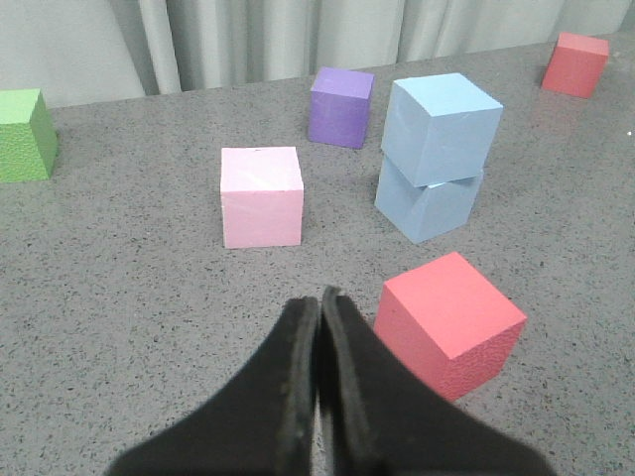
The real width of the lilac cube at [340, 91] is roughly 6.1cm.
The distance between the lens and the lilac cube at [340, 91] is 49.3cm.
